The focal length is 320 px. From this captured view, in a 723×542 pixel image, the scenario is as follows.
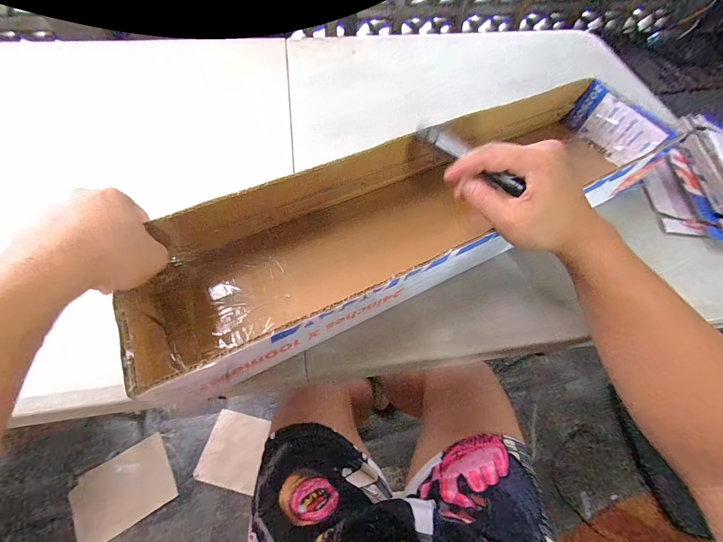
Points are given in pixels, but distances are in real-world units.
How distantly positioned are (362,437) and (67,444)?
0.96m

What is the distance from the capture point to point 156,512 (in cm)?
85.0

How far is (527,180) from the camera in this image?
0.25 m

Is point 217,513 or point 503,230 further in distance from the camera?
point 217,513

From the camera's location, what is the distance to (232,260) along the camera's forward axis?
0.34 meters

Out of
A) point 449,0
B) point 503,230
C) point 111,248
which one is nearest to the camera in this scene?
point 111,248

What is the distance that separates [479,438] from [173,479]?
889 millimetres

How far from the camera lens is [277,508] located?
38.3 centimetres

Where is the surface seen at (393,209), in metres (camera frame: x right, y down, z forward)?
(0.039, -0.075, 0.384)

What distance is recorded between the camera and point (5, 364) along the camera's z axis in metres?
0.17

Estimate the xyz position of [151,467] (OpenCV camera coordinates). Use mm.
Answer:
(-595, 556, 896)

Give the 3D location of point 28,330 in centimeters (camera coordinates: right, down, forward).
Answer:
(-19.4, 3.5, 18.5)

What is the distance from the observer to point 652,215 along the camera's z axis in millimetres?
405

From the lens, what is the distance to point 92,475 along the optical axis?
86.5cm

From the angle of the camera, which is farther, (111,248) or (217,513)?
(217,513)

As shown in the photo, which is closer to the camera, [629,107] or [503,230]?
[503,230]

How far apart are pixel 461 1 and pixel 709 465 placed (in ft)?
9.20

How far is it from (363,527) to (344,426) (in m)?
0.19

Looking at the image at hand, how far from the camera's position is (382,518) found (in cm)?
37.4

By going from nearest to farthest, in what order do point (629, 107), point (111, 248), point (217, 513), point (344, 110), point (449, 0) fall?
point (111, 248)
point (629, 107)
point (344, 110)
point (217, 513)
point (449, 0)

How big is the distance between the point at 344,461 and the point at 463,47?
71.7 centimetres

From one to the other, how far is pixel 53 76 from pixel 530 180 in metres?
0.78

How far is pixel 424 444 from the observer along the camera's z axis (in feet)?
1.74
